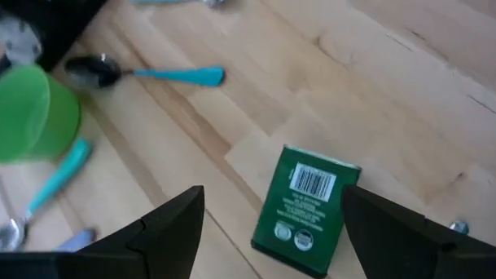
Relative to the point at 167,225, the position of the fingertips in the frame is higher.
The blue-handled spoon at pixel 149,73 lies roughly 24.6 centimeters from the fingertips.
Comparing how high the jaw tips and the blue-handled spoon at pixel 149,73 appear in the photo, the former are lower.
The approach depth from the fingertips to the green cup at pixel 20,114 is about 23.0 centimeters.
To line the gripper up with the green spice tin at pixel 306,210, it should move 3.0 centimeters right and 4.8 centimeters down.
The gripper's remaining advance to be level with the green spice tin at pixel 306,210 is 6.4 centimeters.
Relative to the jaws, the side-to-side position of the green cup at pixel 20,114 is 30.2 centimeters left.
